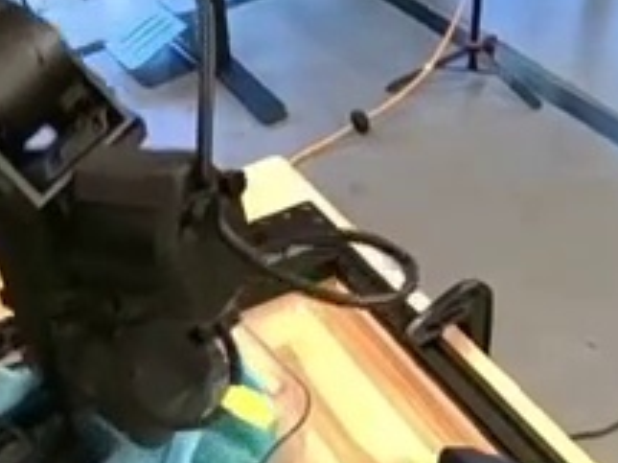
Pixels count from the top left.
How much is the distance from pixel [125, 173] to pixel [495, 447] (meters)? 0.36m
Where along the depth axis is pixel [495, 447], counting from the camera (meters)? 0.64m
What depth would a depth sensor at the camera report for pixel [544, 219] (meters)? 2.28m
Estimate the distance between the camera and pixel [309, 1]. Give it in meters. 3.31m
